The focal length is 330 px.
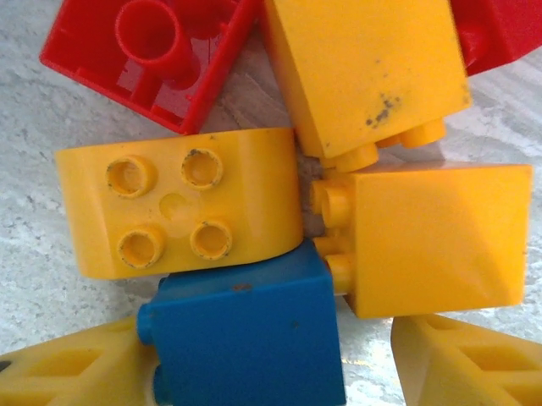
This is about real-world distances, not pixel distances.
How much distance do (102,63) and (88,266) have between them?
48 millimetres

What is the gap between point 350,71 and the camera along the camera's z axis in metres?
0.06

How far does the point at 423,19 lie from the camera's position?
2.44 inches

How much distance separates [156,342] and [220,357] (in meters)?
0.01

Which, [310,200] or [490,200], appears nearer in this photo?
[490,200]

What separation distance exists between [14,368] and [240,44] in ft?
0.27

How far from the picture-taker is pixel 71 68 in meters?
0.07

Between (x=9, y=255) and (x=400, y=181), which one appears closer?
(x=400, y=181)

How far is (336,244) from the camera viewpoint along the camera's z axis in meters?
0.08

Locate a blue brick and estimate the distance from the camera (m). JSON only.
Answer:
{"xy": [246, 331], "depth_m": 0.065}

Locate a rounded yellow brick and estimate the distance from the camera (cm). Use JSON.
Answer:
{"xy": [179, 212], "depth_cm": 7.6}

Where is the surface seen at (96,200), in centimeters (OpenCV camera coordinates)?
(-4.0, -0.1, 7.4)

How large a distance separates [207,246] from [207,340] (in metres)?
0.02

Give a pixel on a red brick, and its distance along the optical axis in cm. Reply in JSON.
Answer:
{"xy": [145, 59], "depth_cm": 7.1}

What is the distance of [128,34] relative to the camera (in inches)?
2.70

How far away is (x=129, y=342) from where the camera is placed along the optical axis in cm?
7.1

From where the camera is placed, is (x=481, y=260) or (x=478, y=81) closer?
(x=481, y=260)

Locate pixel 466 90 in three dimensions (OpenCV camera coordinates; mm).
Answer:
(38, -22, 65)

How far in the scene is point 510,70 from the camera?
0.318 ft

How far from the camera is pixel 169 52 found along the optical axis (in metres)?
0.07
